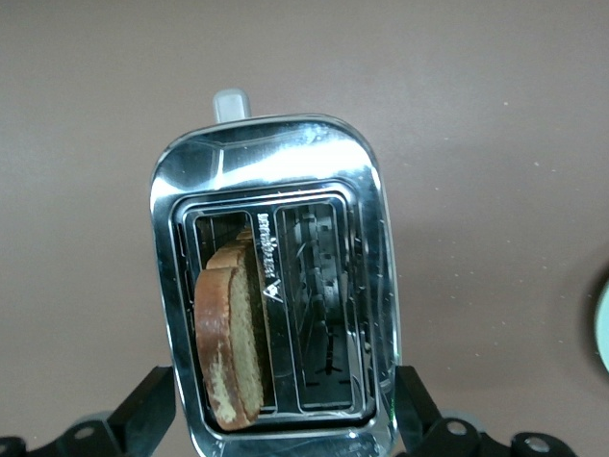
depth of the spot at 140,236
Round it.
It's roughly 43 cm from the lens.
what is distance of the spot at 522,122 to the camera
Round it.
That's 38 cm.
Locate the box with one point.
I can't see the box here.
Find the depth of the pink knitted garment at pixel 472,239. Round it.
I can't find the pink knitted garment in this picture.
Find the toaster and give the pixel.
288,157
